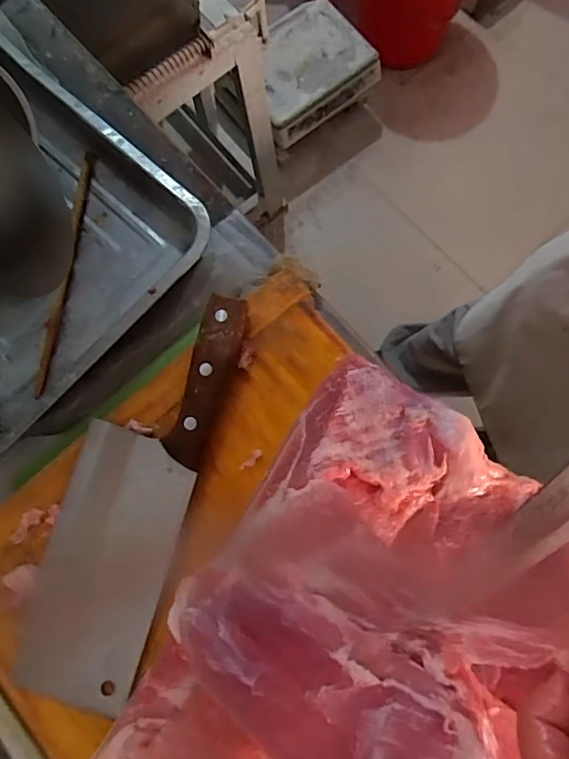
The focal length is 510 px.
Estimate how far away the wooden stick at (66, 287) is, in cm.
45.6
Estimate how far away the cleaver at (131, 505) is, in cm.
37.1
